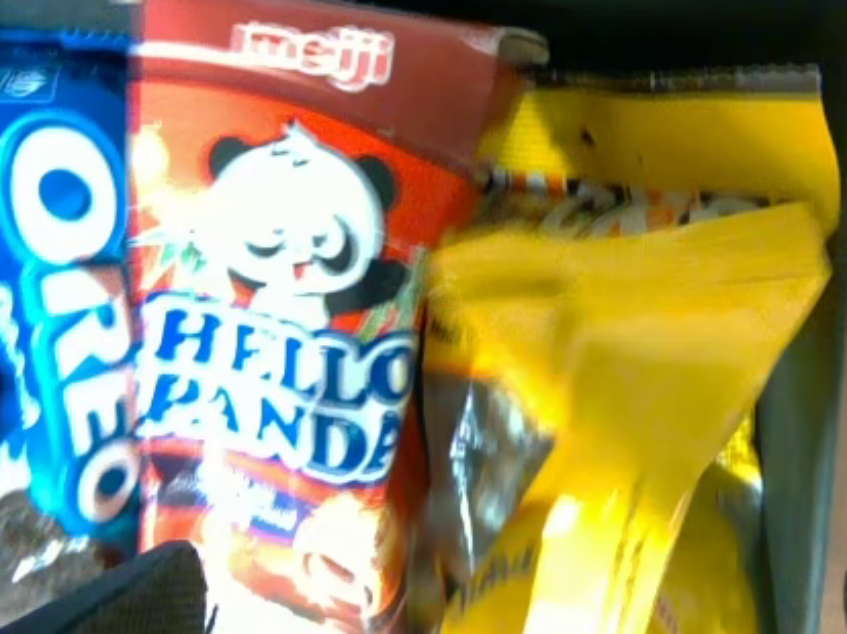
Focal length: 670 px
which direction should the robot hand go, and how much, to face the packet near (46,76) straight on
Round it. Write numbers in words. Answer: Left by nine centimetres; up by seven centimetres.
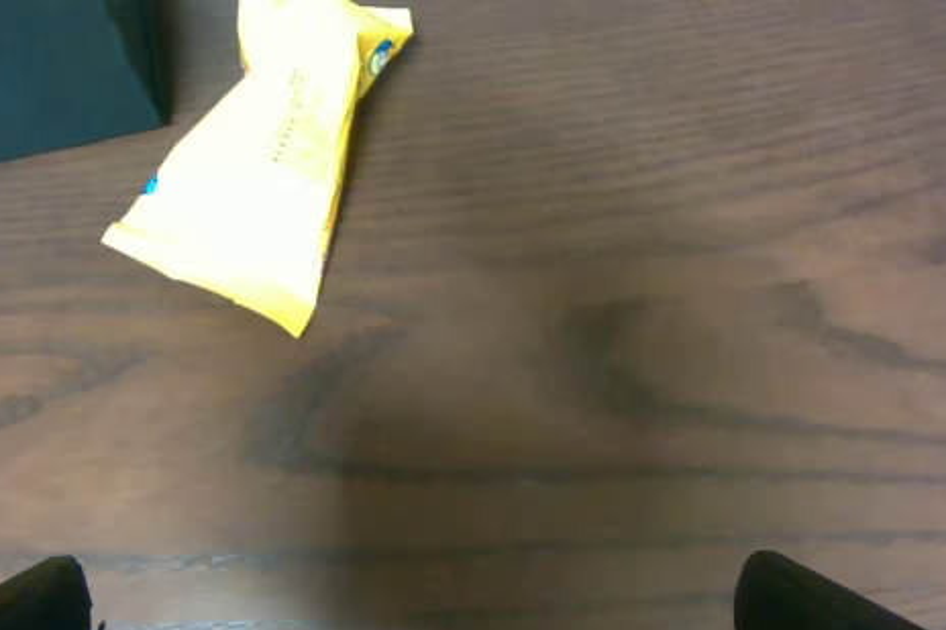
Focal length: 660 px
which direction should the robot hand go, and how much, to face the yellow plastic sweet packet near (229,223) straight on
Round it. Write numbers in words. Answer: Left by five centimetres; up by three centimetres.
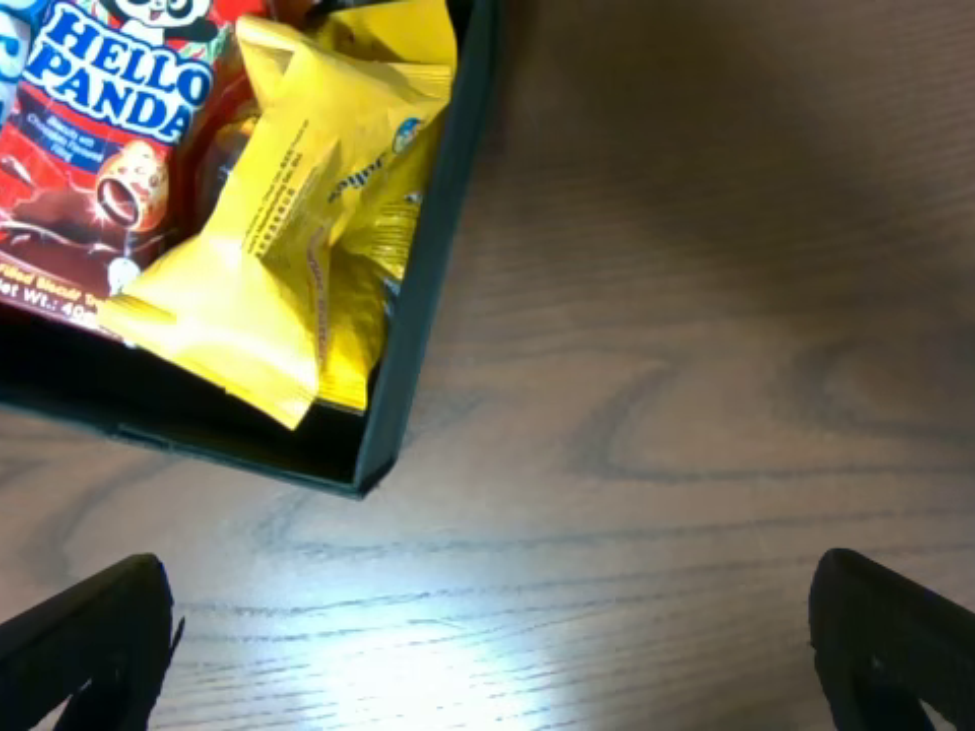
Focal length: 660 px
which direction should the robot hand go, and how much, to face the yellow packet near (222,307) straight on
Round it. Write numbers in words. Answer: Left by seven centimetres; up by one centimetre.
